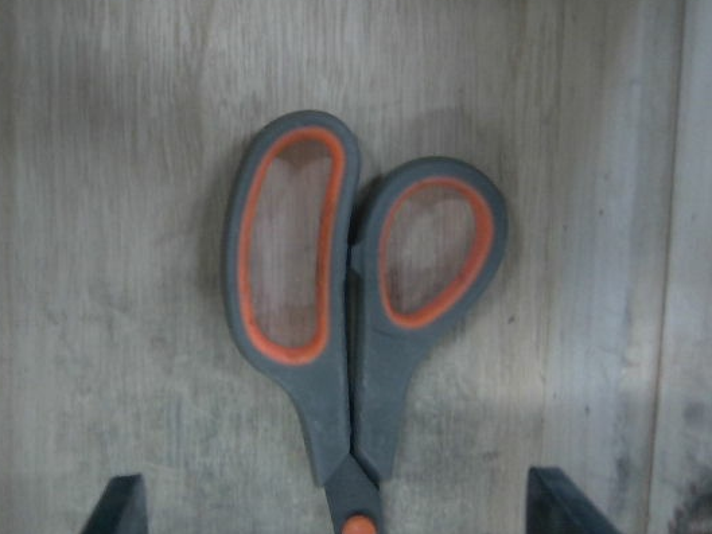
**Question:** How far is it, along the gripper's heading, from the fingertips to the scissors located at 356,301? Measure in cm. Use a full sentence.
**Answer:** Ignoring sideways offset, the scissors located at 356,301 is ahead of the fingertips along the gripper's pointing direction by 2.1 cm.

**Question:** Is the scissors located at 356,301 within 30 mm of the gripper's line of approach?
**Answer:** No

